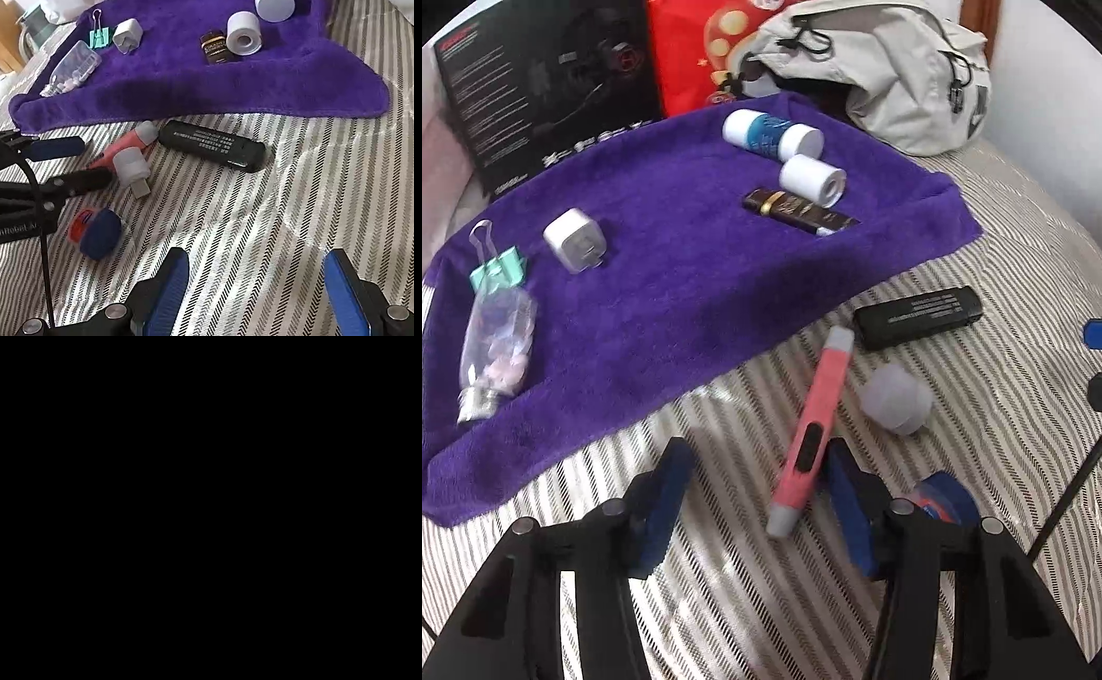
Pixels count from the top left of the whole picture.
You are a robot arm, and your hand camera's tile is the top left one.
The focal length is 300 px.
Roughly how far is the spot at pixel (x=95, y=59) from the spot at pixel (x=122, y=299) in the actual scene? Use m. 0.271
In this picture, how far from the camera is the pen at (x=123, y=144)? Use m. 0.225
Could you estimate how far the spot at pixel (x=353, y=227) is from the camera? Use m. 0.145
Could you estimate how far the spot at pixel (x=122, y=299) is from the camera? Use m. 0.173
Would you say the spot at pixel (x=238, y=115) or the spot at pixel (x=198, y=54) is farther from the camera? spot at pixel (x=198, y=54)
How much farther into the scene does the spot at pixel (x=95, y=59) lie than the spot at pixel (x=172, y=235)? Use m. 0.139
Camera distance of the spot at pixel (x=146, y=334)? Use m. 0.072
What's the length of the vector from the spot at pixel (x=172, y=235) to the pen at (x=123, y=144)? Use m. 0.085
